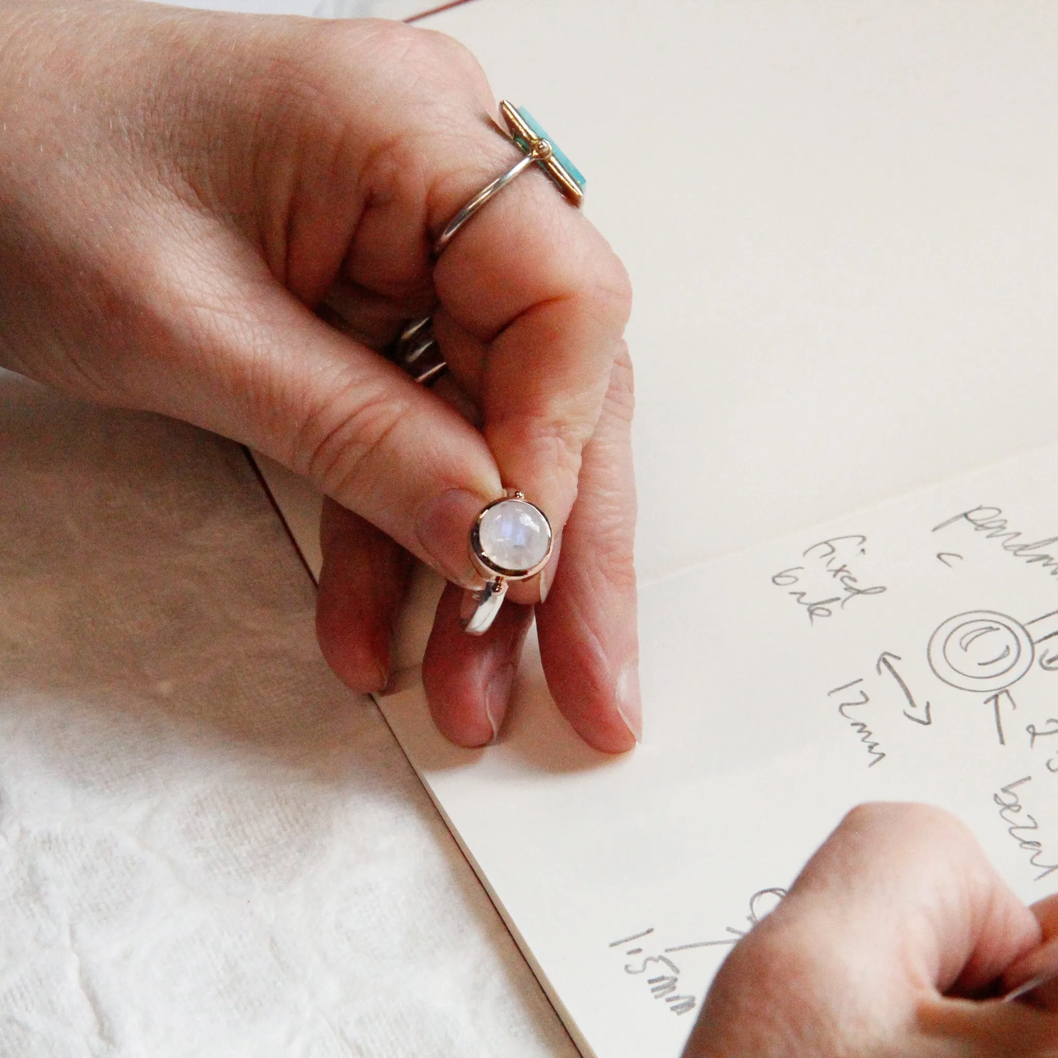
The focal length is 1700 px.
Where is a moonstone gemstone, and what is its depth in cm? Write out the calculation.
Position in the image: (513, 535)
Opposite edges: (481, 515), (546, 554)
Span in pixels = √((546 - 481)² + (554 - 515)²) = 76 px
Physical span ≈ 1.1 cm
Distance from the camera = focal length · physical span / span in pixels = 1700 · 1.1 / 76 = 24.6 cm
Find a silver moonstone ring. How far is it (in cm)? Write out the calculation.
Position in the image: (503, 555)
Opposite edges: (471, 634), (527, 499)
Span in pixels = √((527 - 471)² + (634 - 499)²) = 146 px
Physical span ≈ 2.2 cm
Distance from the camera = focal length · physical span / span in pixels = 1700 · 2.2 / 146 = 25.6 cm
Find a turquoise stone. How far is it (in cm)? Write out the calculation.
Position in the image: (554, 147)
Opposite edges: (517, 108), (586, 185)
Span in pixels = √((586 - 517)² + (185 - 108)²) = 103 px
Physical span ≈ 1.7 cm
Distance from the camera = focal length · physical span / span in pixels = 1700 · 1.7 / 103 = 28.1 cm
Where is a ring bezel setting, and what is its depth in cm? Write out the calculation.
Position in the image: (492, 563)
Opposite edges: (487, 580), (530, 502)
Span in pixels = √((530 - 487)² + (580 - 502)²) = 89 px
Physical span ≈ 1.3 cm
Distance from the camera = focal length · physical span / span in pixels = 1700 · 1.3 / 89 = 24.8 cm
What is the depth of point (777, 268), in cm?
33.3
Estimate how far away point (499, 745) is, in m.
0.27
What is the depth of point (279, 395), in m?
0.26
